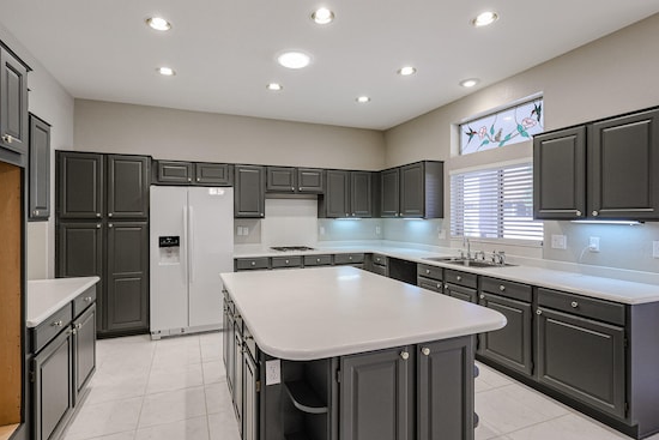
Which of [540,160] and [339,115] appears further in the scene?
[339,115]

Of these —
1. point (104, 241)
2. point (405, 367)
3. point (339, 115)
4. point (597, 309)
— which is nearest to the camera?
point (405, 367)

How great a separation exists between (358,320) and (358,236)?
4.30 meters

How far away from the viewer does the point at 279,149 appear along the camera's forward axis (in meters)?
5.29

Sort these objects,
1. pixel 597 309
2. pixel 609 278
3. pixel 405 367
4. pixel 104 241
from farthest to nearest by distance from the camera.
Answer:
pixel 104 241, pixel 609 278, pixel 597 309, pixel 405 367

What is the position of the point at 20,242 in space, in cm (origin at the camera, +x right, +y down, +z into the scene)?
(-152, 11, 166)

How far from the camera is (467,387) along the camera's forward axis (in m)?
1.68

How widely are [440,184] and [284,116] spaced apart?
2411 millimetres

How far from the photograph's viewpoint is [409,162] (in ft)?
17.8

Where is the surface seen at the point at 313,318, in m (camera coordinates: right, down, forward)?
(-0.08, 0.47, 1.69)

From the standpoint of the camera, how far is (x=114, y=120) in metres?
4.34

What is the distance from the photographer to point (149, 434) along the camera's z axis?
228 cm

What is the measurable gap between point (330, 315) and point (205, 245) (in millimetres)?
2882

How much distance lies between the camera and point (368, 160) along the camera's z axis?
19.7ft

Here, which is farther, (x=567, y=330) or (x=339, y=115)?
(x=339, y=115)

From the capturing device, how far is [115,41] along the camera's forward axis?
9.34 ft

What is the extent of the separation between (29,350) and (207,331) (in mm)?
2672

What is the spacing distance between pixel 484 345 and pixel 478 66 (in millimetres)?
2673

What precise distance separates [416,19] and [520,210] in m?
2.22

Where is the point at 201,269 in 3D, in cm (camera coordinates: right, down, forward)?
(-155, 59, 417)

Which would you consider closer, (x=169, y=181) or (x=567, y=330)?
(x=567, y=330)

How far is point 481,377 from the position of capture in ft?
10.6

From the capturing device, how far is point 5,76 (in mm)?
1497
